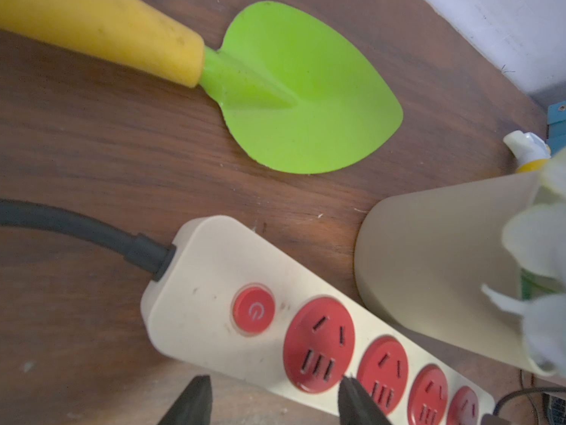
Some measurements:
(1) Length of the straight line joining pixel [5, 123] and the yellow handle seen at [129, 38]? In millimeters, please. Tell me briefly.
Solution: The real-world distance between pixel [5, 123] and the yellow handle seen at [129, 38] is approximately 49 millimeters.
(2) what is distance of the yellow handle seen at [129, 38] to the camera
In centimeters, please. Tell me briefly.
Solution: Along the camera's viewing axis, the yellow handle seen at [129, 38] is 8.7 centimeters out.
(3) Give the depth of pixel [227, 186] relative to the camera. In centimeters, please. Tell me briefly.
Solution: The depth of pixel [227, 186] is 12.4 centimeters.
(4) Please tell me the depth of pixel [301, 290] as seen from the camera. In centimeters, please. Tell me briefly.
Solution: The range from the camera to pixel [301, 290] is 10.6 centimeters.
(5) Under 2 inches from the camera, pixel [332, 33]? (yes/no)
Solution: No.
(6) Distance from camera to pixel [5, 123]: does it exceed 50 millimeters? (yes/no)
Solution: Yes.
